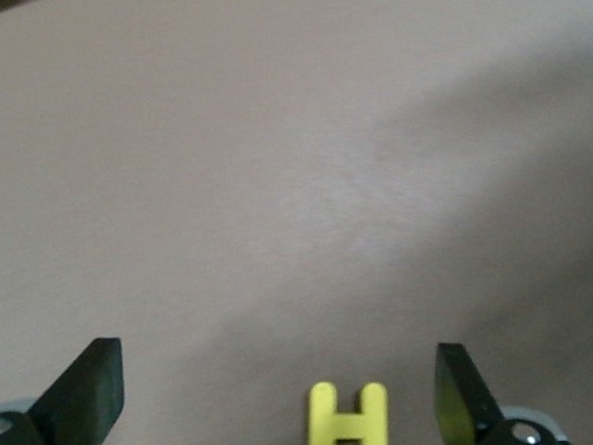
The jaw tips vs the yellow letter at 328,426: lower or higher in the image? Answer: Higher.
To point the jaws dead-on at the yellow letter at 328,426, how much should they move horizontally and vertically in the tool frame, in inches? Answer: 0.6 in right, 1.5 in down.
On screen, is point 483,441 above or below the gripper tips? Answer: Below.
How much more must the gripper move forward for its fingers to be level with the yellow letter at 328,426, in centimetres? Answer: About 3.4 cm.
